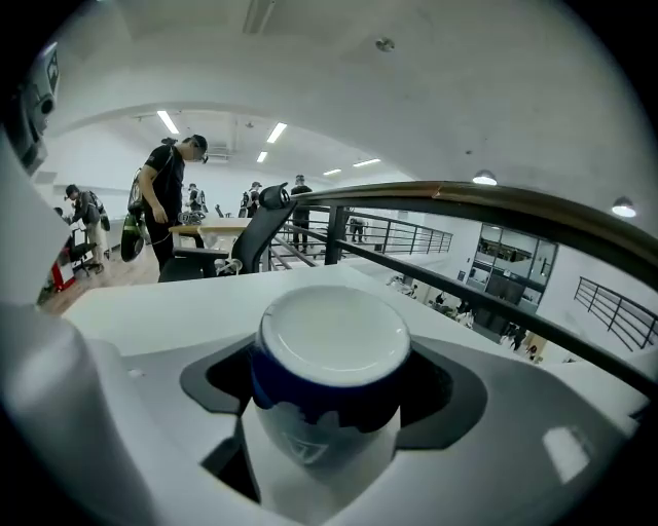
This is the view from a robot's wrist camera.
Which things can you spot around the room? People, an office chair, a white table, railings, ceiling lights
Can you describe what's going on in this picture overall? A fisheye view shows a white and blue object up close in front of a white table, with a dark office chair and a railing just beyond. Several people in dark clothing stand in a bright, white-walled room with ceiling lights. Past the railing, a lower area with more people or items is partly visible.
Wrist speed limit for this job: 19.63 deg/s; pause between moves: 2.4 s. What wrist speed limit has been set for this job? 19.63 deg/s
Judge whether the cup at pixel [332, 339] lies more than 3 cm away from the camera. yes
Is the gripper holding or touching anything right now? A rounded white and dark blue object sits right at the gripper, but it isn't clear whether it is being held or is part of the device.
